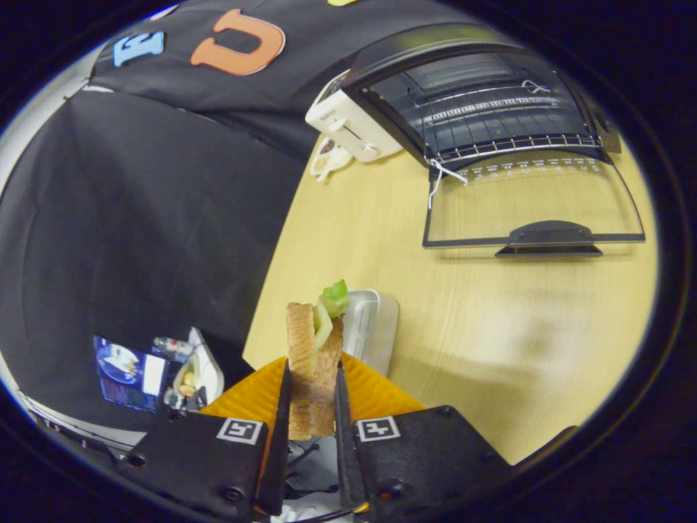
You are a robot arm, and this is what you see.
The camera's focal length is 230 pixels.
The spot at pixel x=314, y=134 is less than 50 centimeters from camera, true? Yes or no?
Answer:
No.
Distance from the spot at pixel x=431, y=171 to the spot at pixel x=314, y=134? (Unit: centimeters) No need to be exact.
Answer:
Just about 58 centimeters.
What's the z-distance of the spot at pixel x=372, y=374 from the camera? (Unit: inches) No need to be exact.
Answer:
Around 5 inches.
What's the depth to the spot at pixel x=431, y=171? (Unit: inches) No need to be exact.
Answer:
Estimated at 12 inches.
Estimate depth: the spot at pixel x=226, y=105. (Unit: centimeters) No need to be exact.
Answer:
Somewhere near 53 centimeters.
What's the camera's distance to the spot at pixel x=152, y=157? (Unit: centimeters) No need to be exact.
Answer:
48 centimeters, roughly.
